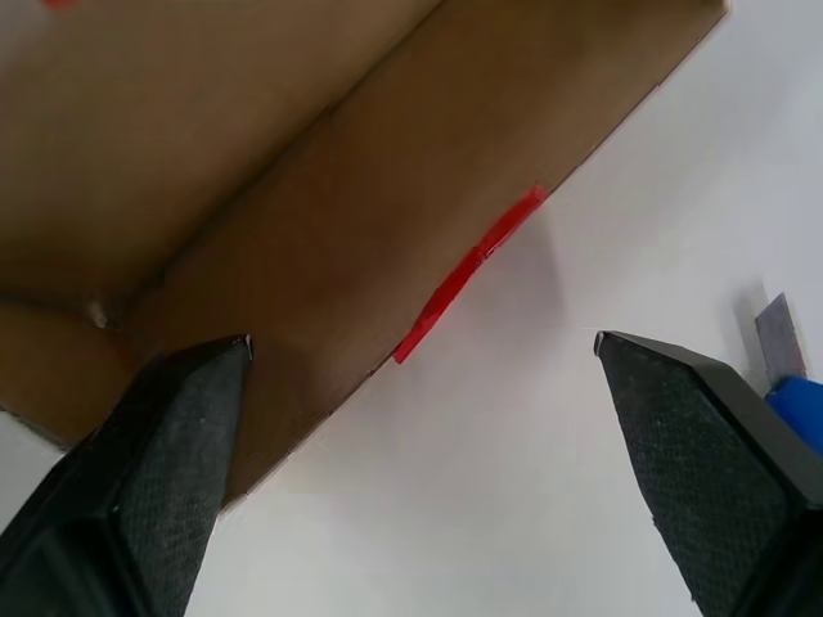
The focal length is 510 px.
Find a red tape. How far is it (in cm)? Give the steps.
Location: (521, 211)
Edge pixels: (394, 354), (541, 187)
Apparent size = √((541 − 394)² + (354 − 187)²) = 222 px
True size ≈ 4.9 cm
Depth = focal length × true size ÷ apparent size = 510 × 4.9 ÷ 222 = 11.3 cm
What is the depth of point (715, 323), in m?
0.132
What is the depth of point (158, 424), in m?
0.063
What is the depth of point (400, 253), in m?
0.114
